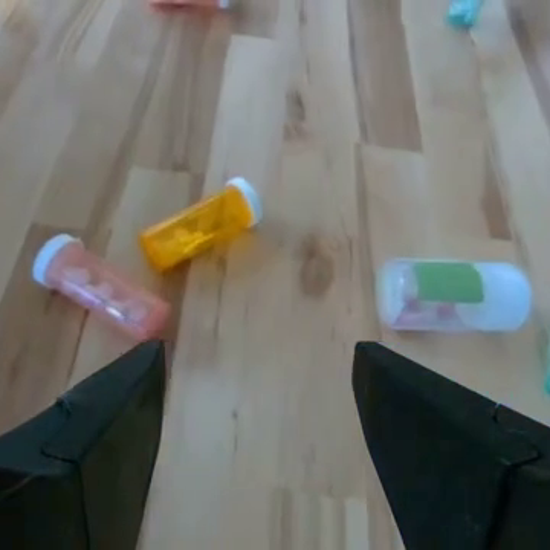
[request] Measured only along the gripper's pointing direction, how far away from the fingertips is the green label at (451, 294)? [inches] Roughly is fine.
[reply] 4 in.
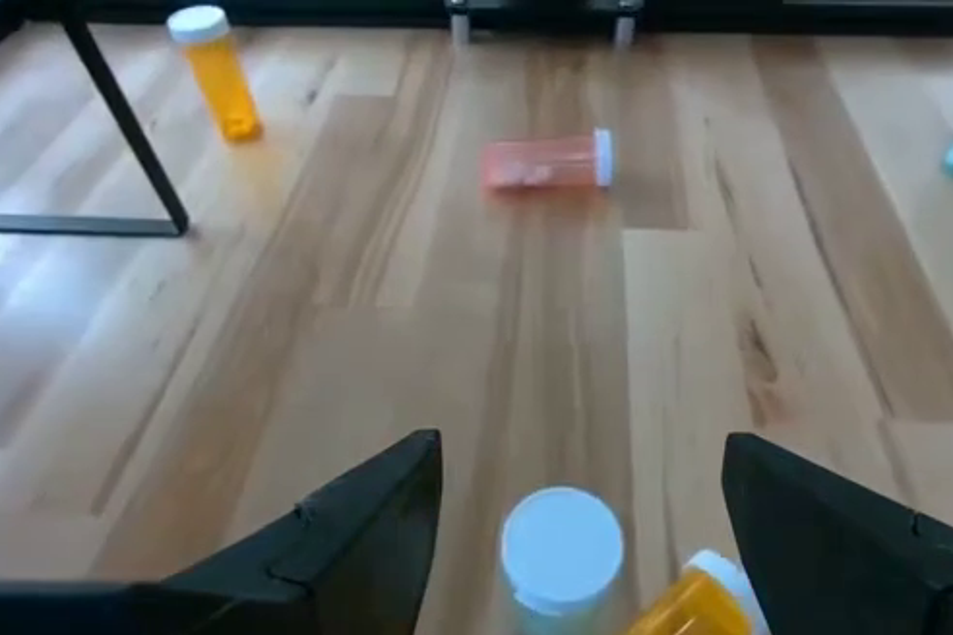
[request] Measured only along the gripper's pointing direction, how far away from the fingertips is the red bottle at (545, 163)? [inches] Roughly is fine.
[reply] 9 in.
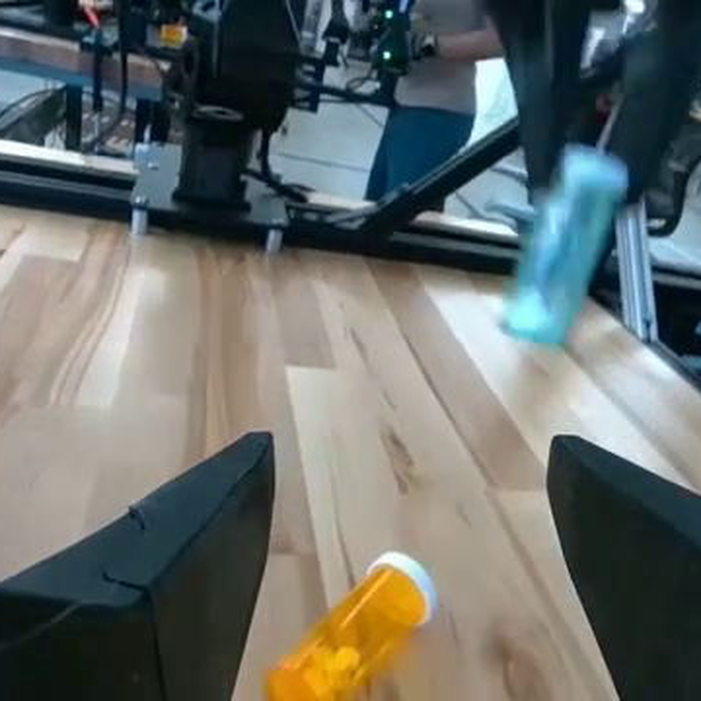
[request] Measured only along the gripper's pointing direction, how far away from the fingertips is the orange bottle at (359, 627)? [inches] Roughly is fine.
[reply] 3 in.
